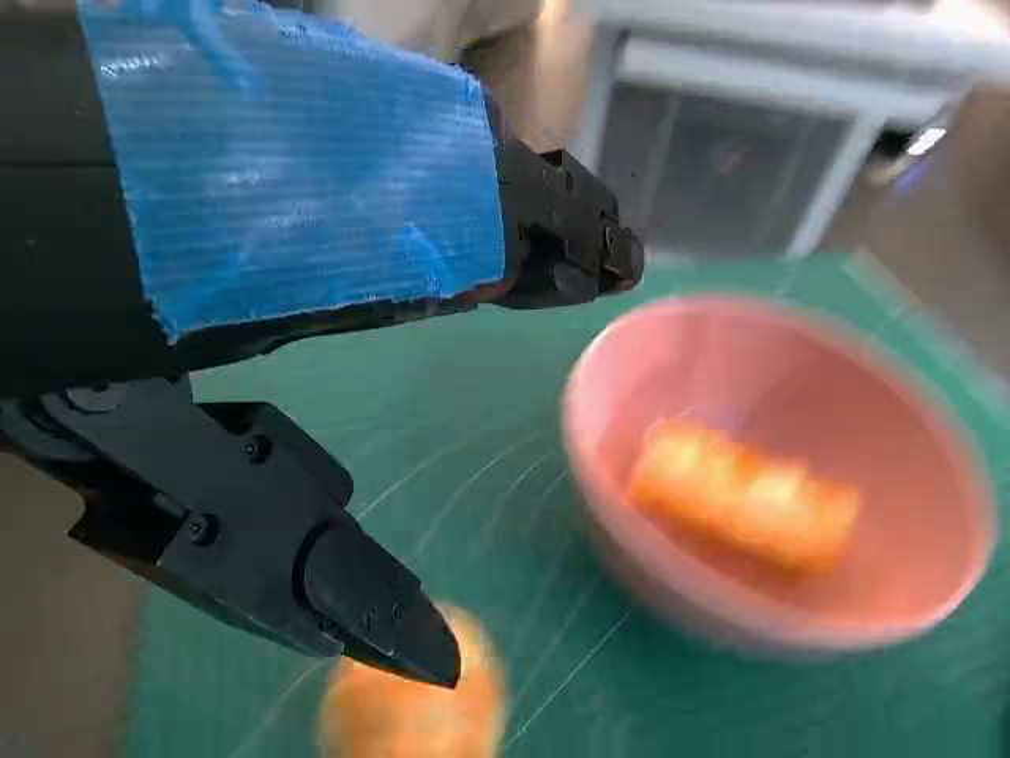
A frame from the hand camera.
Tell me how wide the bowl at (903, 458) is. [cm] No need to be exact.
19 centimetres
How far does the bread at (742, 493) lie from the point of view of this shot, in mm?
292 millimetres
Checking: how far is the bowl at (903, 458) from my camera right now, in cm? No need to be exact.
32 centimetres
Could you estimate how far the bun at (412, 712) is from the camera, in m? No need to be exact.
0.24 metres
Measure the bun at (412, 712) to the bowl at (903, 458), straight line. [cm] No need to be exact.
27 centimetres
